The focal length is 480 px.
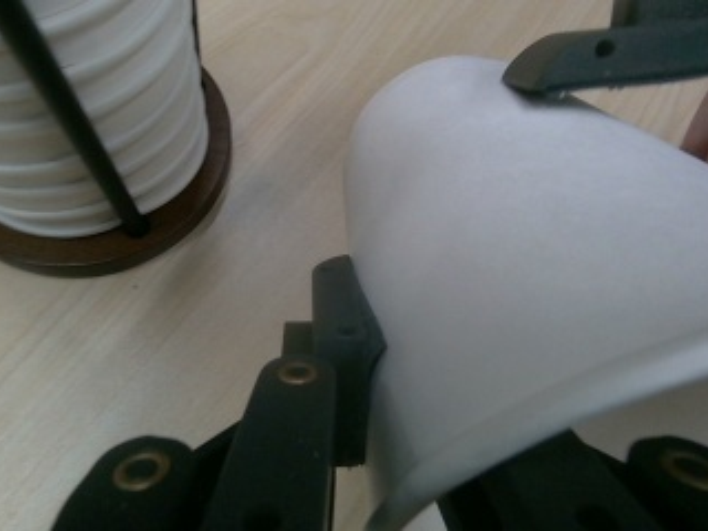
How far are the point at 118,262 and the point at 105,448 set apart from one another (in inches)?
2.35

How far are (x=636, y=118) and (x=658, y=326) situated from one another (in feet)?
0.748

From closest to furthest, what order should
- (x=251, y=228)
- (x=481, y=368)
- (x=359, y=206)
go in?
(x=481, y=368), (x=359, y=206), (x=251, y=228)

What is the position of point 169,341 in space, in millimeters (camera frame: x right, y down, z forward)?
(-63, 26, 158)

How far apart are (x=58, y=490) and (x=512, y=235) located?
14.7 centimetres

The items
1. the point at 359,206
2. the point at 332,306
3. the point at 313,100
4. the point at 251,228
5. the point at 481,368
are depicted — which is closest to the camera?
the point at 481,368

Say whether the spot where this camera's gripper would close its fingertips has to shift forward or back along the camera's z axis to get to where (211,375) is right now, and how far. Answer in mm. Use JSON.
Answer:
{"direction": "forward", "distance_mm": 43}

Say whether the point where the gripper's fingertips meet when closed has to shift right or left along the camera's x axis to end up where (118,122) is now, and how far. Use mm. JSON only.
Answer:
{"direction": "left", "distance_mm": 60}

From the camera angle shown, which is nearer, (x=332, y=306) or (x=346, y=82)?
(x=332, y=306)

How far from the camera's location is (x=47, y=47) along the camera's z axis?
8.3 centimetres

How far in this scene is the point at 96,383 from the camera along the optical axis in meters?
0.148

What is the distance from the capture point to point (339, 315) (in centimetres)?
8.6

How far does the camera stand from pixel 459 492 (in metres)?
0.063

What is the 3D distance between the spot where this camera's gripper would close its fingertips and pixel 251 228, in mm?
79

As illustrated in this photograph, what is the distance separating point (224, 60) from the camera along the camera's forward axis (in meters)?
0.206

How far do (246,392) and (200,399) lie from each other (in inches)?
0.60

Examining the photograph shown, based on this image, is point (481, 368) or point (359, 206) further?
point (359, 206)

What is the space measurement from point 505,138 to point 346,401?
0.052 meters

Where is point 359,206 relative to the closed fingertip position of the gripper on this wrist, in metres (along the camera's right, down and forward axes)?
(0.001, -0.021, -0.001)

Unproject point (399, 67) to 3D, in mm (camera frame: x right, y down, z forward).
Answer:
(20, -91, 223)

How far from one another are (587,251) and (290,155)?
148mm

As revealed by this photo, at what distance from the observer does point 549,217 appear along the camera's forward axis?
0.227 feet

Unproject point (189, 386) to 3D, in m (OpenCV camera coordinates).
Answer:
(-0.055, 0.040, 0.154)

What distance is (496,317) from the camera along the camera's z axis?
0.065 meters

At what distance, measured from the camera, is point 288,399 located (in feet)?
0.216

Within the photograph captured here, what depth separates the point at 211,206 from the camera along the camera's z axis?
175 mm

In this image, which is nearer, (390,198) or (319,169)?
(390,198)
